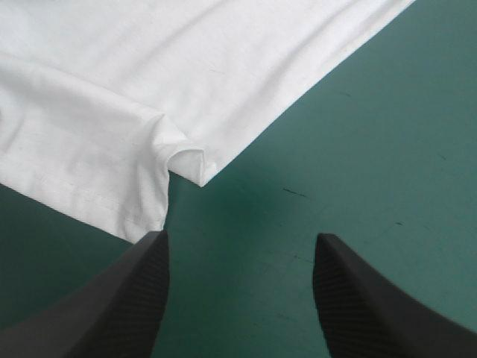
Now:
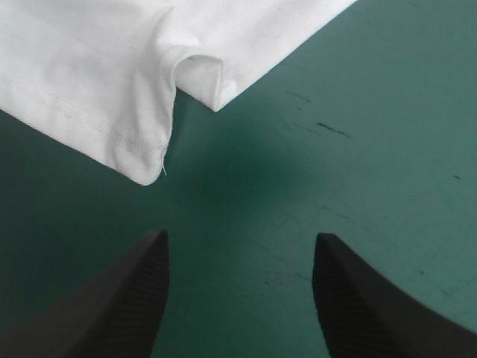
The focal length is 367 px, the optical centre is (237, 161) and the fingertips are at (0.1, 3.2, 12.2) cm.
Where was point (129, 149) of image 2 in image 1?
[135, 223]
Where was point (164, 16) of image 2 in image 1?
[157, 121]
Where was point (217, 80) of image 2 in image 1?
[200, 164]
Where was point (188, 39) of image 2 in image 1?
[176, 136]
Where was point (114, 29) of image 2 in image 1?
[120, 132]
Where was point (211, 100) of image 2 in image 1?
[197, 178]
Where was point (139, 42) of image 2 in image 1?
[140, 140]
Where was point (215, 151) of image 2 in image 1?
[203, 219]
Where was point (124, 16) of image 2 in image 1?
[127, 122]
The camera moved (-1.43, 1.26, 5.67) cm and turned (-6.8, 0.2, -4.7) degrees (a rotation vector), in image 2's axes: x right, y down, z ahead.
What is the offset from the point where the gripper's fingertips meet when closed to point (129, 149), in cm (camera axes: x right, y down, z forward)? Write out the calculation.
Match in image 1: (135, 223)
Lens distortion: small
Without the rotation = (135, 223) rotated by (6.8, -0.2, 4.7) degrees = (132, 170)
Parallax in y = 170 − 149 = 21 px
Pixels from centre = 170 − 161 = 9 px
Depth = (focal length × move down − pixels from centre × move ahead) / parallax = (367 × 1.26 − 9 × 5.67) / 21 = (462.42 − 51.03) / 21 = 411.39 / 21 = 19.6 cm
Right of the camera = (x − centre x) × depth / focal length = (129 − 237) × 19.6 / 367 = -5.8 cm
Down from the camera = (y − centre y) × depth / focal length = (149 − 161) × 19.6 / 367 = -0.6 cm
Offset = (right, down, depth) − fingertips = (-5.8, -0.6, 19.6) − (0.1, 3.2, 12.2) = (-5.9, -3.8, 7.4) cm
Between the fingers? no
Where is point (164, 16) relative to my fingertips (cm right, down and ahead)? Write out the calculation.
Match in image 1: (157, 121)
Lens distortion: small
Without the rotation = (157, 121) rotated by (6.8, -0.2, 4.7) degrees = (159, 69)
Parallax in y = 69 − 16 = 53 px
Pixels from centre = 69 − 161 = -92 px
Depth = (focal length × move down − pixels from centre × move ahead) / parallax = (367 × 1.26 − (-92) × 5.67) / 53 = (462.42 − (-521.64)) / 53 = 984.06 / 53 = 18.6 cm
Right of the camera = (x − centre x) × depth / focal length = (164 − 237) × 18.6 / 367 = -3.7 cm
Down from the camera = (y − centre y) × depth / focal length = (16 − 161) × 18.6 / 367 = -7.3 cm
Offset = (right, down, depth) − fingertips = (-3.7, -7.3, 18.6) − (0.1, 3.2, 12.2) = (-3.8, -10.5, 6.4) cm
Between the fingers? no
